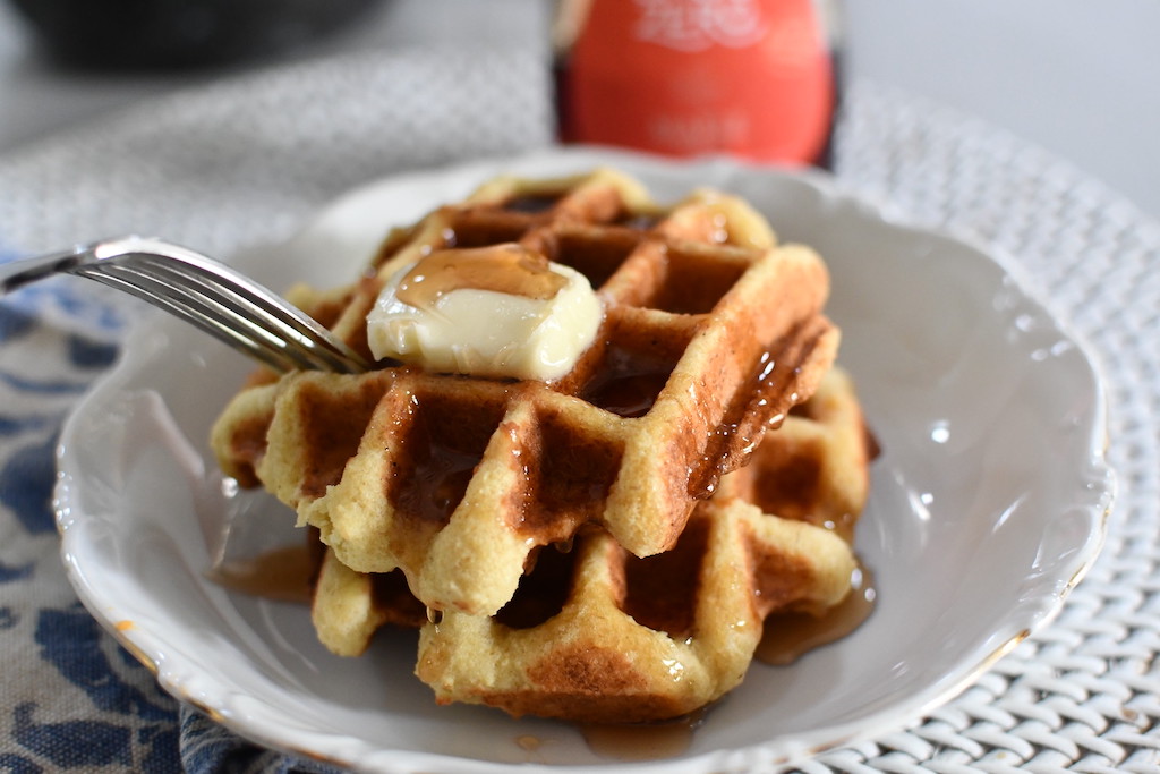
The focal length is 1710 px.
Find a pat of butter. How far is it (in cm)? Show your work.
Pixel: (485, 315)
Opposite edges: (369, 315), (600, 315)
Apparent span = 600 − 369 = 231 px
Physical span ≈ 3.7 cm
Depth = focal length × physical span / apparent span = 1710 × 3.7 / 231 = 27.4 cm
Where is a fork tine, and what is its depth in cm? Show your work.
Pixel: (256, 303)
Opposite edges: (152, 245), (368, 368)
Apparent span = √((368 − 152)² + (368 − 245)²) = 249 px
Physical span ≈ 3.9 cm
Depth = focal length × physical span / apparent span = 1710 × 3.9 / 249 = 26.8 cm
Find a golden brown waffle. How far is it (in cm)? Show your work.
Pixel: (571, 431)
Opposite edges: (283, 500), (826, 273)
Apparent span = √((826 − 283)² + (500 − 273)²) = 589 px
Physical span ≈ 9.4 cm
Depth = focal length × physical span / apparent span = 1710 × 9.4 / 589 = 27.3 cm
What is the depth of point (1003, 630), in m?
0.256
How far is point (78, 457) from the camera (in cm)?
30.0
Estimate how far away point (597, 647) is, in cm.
25.7
